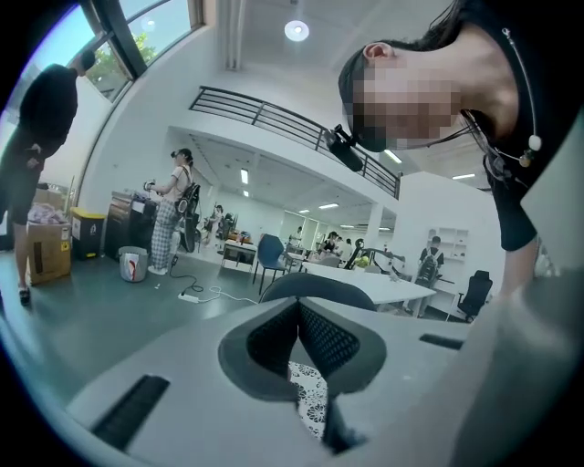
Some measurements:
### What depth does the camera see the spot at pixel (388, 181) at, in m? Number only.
3.503

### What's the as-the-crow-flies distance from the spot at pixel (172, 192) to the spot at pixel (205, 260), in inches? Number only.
68.7

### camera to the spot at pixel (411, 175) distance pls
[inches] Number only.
123.3

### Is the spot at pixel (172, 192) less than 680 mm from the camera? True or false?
False

